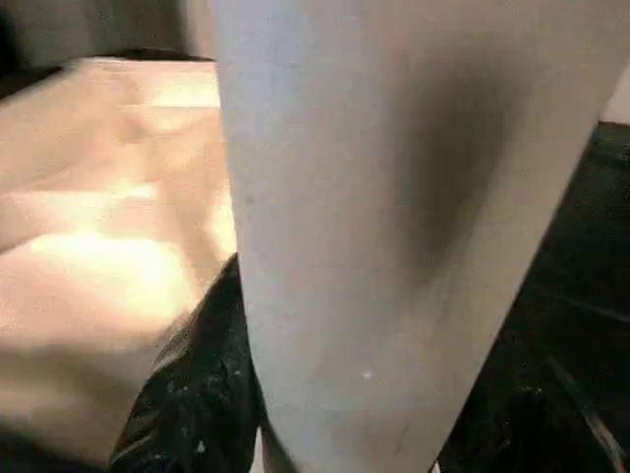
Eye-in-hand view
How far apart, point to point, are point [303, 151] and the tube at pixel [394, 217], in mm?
approximately 14mm

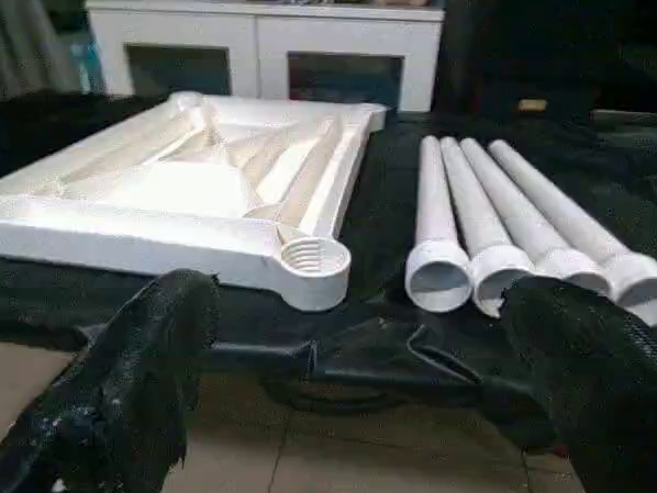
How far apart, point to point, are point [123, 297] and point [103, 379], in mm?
approximately 357mm

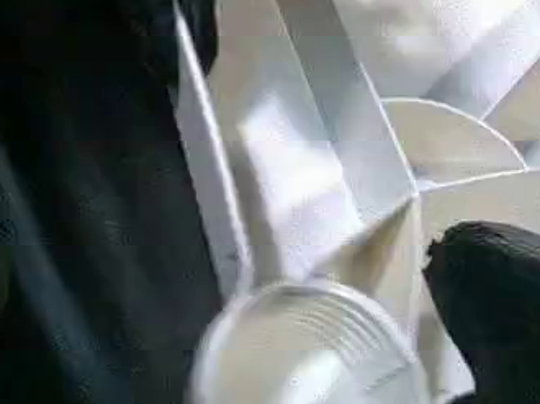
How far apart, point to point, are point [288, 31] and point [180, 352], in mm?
approximately 135mm

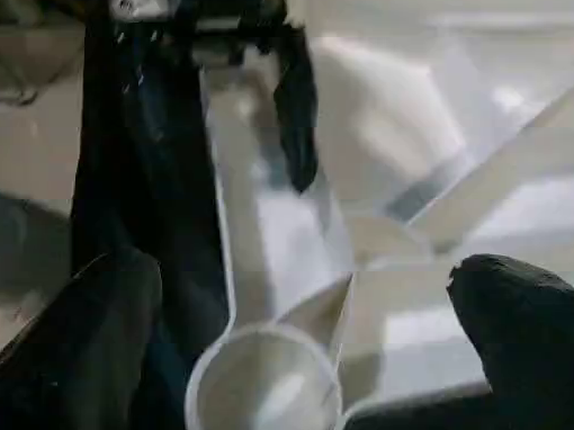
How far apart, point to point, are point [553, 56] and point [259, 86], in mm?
approximately 230mm

